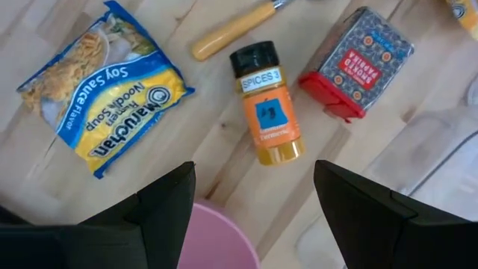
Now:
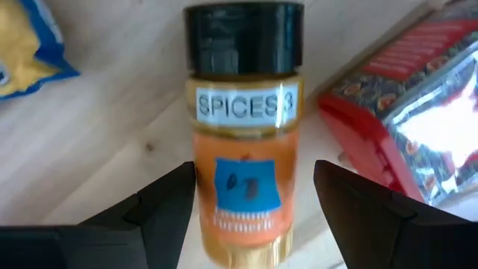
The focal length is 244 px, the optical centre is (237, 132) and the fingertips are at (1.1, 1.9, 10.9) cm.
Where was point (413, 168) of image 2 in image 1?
[344, 90]
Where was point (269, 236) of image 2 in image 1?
[288, 138]
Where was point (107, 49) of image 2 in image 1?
[202, 81]
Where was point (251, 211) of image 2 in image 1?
[275, 125]
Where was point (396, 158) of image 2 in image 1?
[332, 86]
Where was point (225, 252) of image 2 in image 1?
[269, 153]
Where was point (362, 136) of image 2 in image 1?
[313, 81]
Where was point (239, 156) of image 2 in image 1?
[263, 99]
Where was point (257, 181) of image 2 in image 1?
[274, 109]
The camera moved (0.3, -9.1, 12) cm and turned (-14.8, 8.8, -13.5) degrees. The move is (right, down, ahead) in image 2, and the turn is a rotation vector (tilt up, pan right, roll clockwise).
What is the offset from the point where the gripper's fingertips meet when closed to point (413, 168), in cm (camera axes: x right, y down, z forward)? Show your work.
Same point in image 1: (344, 90)
Lens distortion: small
Without the rotation = (344, 90) rotated by (14.8, -8.8, 13.5) degrees = (322, 49)
Disparity in y = 49 - 168 = -119 px
Pixels from centre = 49 - 132 = -83 px
Depth = (focal length × move down - pixels from centre × move ahead) / disparity = (244 × (-9.1) - (-83) × 12) / (-119) = (-2220.4 - (-996)) / (-119) = -1224.4 / (-119) = 10.3 cm
Right of the camera = (x - centre x) × depth / focal length = (413 - 237) × 10.3 / 244 = 7.4 cm
Down from the camera = (y - centre y) × depth / focal length = (168 - 132) × 10.3 / 244 = 1.5 cm
From the fingertips = (right, down, depth) - fingertips = (7.4, 1.5, 10.3) - (1.1, 1.9, 10.9) = (6.3, -0.4, -0.6) cm
Between the fingers? no
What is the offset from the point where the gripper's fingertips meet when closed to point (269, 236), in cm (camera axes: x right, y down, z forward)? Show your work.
Same point in image 1: (288, 138)
Lens distortion: small
Without the rotation = (288, 138) rotated by (14.8, -8.8, 13.5) degrees = (255, 82)
Disparity in y = 82 - 236 = -154 px
Pixels from centre = 82 - 132 = -50 px
Depth = (focal length × move down - pixels from centre × move ahead) / disparity = (244 × (-9.1) - (-50) × 12) / (-154) = (-2220.4 - (-600)) / (-154) = -1620.4 / (-154) = 10.5 cm
Right of the camera = (x - centre x) × depth / focal length = (269 - 237) × 10.5 / 244 = 1.4 cm
Down from the camera = (y - centre y) × depth / focal length = (236 - 132) × 10.5 / 244 = 4.5 cm
From the fingertips = (right, down, depth) - fingertips = (1.4, 4.5, 10.5) - (1.1, 1.9, 10.9) = (0.3, 2.6, -0.4) cm
Between the fingers? no
